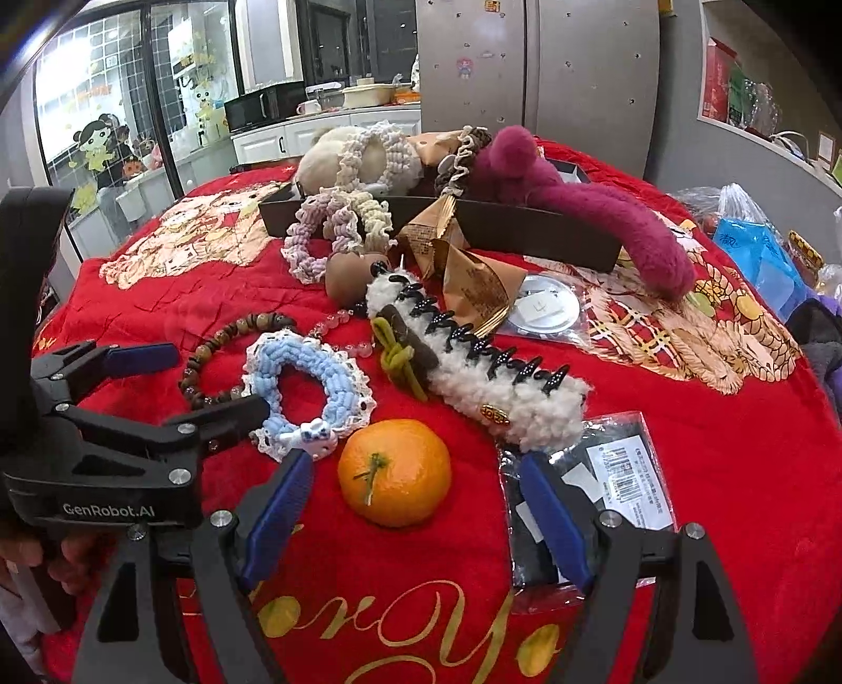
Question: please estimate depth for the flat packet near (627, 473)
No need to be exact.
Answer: 11 centimetres

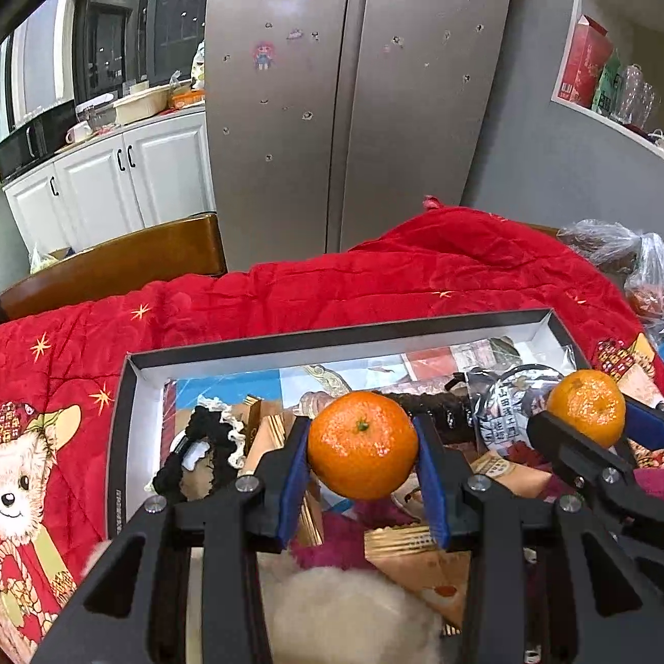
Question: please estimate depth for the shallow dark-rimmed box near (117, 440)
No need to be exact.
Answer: 12 centimetres

